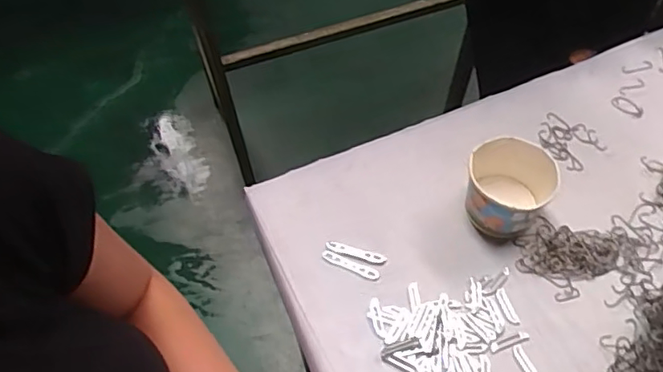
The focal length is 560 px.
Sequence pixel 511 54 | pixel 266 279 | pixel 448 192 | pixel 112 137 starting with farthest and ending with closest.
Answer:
1. pixel 112 137
2. pixel 266 279
3. pixel 511 54
4. pixel 448 192

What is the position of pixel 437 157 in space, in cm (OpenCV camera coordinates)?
(12.9, -3.5, 69.1)

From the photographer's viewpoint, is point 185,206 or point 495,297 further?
point 185,206

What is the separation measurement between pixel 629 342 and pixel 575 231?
0.420ft

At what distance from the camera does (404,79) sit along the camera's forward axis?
177.9cm

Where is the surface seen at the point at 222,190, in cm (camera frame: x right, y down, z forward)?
(-32.0, 1.3, 166.1)

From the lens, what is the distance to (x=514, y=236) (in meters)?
0.630

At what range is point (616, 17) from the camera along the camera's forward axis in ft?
3.816

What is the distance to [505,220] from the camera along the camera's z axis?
23.62 inches

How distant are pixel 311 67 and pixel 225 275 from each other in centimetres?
71.9

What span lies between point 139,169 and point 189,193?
0.640 feet

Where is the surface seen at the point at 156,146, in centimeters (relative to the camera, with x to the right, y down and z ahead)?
(-56.1, -12.7, 180.6)

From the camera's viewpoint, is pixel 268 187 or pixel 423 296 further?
pixel 268 187

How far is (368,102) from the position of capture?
5.980 ft

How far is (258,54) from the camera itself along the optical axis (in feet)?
4.900

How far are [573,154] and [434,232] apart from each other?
0.205 meters

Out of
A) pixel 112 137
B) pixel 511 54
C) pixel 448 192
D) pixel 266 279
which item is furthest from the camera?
pixel 112 137

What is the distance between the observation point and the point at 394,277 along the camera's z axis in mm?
617

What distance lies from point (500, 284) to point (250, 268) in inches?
40.60

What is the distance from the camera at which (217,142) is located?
1.748 meters

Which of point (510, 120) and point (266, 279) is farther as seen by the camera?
point (266, 279)

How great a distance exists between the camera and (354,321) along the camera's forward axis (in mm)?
596

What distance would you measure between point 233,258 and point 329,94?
2.060 feet
